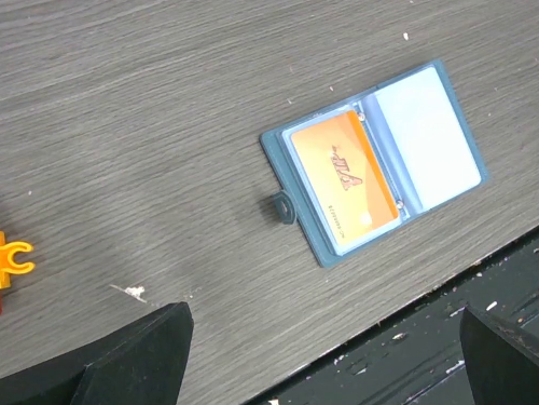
(1) Splitting the photo down the middle, which half would be wrong to throw away if the part of the card holder seen at (372, 159) is needed, right or left? Return JSON.
Solution: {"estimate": "right"}
(2) Claim one: the orange-gold card seen at (331, 143) is bigger than the card holder seen at (372, 159). Claim two: the card holder seen at (372, 159) is bigger than the orange-gold card seen at (331, 143). Which claim is false, claim two or claim one? Return JSON.
Solution: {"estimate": "claim one"}
(3) The card holder seen at (372, 159) would vanish from the frame earliest under a pan in which direction, right or left? Return JSON.
Solution: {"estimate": "left"}
